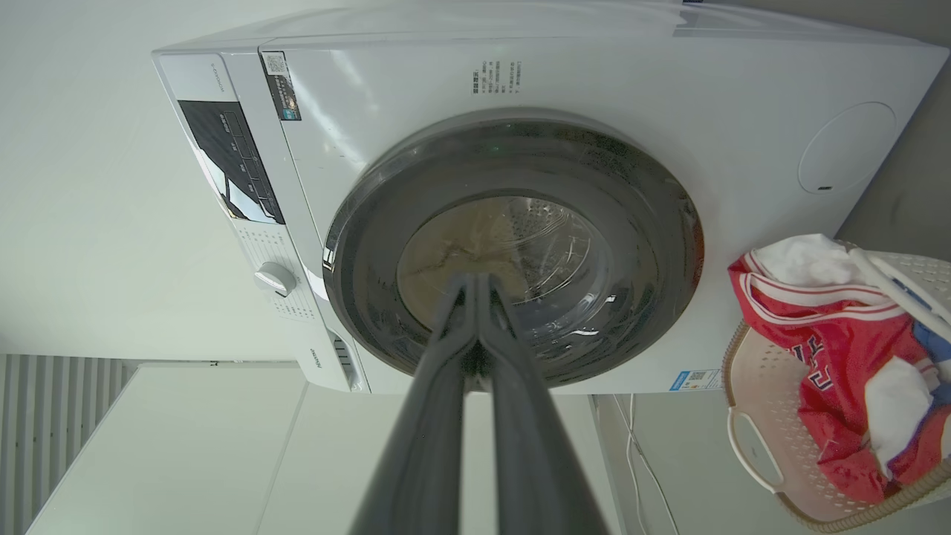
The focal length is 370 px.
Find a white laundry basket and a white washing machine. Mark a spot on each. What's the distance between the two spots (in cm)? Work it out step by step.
White laundry basket: pixel (764, 374), depth ≈ 53.2 cm
White washing machine: pixel (573, 147), depth ≈ 34.8 cm
Offset across the image ≈ 43.7 cm
Depth offset = 53.2 − 34.8 = 18.4 cm
Straight-line distance = √(offset across the image² + depth offset²) = √(43.7² + 18.4²) = 47.4 cm
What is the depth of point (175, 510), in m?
1.174
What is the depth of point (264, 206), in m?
0.455
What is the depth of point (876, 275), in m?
0.355
